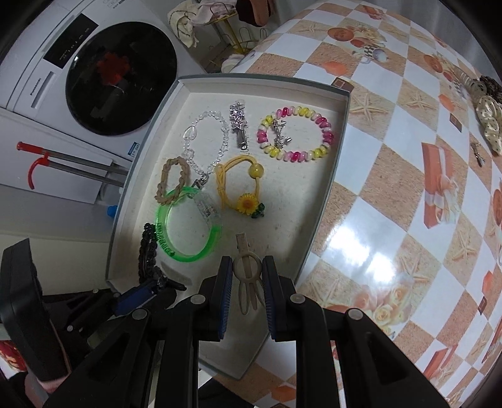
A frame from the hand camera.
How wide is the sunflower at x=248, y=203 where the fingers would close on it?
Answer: 1.9 cm
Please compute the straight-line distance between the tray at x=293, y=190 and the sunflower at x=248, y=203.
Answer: 4.3 cm
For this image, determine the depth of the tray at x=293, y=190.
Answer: 17.1 cm
